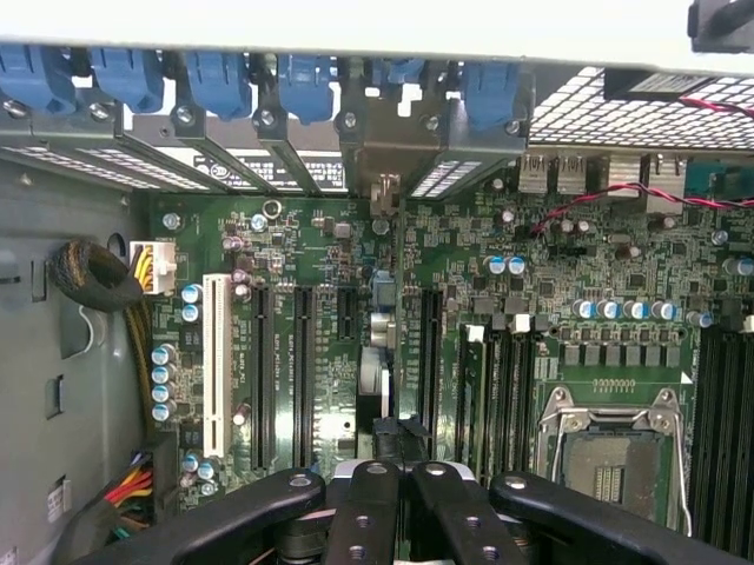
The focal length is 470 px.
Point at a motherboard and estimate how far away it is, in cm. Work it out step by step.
Pixel: (537, 347)
Edges: (154, 333), (699, 356)
Span in the image = √((699 - 154)² + (356 - 333)²) = 545 px
Real span ≈ 27.3 cm
Distance = focal length × real span / span in the image = 470 × 27.3 / 545 = 23.5 cm
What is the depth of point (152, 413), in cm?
21.9
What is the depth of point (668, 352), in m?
0.229
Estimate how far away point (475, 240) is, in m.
0.227
